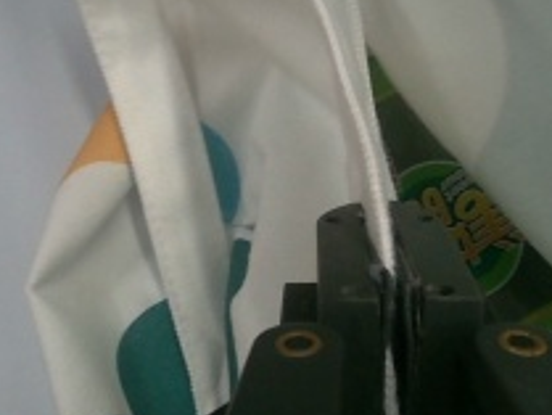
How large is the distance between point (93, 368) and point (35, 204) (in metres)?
0.07

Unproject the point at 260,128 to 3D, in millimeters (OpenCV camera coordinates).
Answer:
(-5, -27, 198)

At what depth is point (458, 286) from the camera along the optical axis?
0.247ft

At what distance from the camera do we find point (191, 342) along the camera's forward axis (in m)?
0.18

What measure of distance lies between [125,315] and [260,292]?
0.04 m

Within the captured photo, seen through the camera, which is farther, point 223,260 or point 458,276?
point 223,260

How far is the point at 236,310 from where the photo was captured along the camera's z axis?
7.49 inches

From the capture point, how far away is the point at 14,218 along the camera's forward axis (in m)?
0.22

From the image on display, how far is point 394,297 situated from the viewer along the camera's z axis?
8.3 cm

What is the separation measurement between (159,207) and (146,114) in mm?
30

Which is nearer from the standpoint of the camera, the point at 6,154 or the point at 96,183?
the point at 96,183

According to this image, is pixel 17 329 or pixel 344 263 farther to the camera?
pixel 17 329

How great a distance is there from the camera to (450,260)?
83mm

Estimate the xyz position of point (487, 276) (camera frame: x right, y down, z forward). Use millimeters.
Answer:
(70, 23, 184)

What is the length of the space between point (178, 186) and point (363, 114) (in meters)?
0.10

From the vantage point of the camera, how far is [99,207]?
0.18m

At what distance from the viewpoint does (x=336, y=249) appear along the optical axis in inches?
3.57

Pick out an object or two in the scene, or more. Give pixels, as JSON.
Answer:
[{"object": "green snack packet", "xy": [468, 249]}]
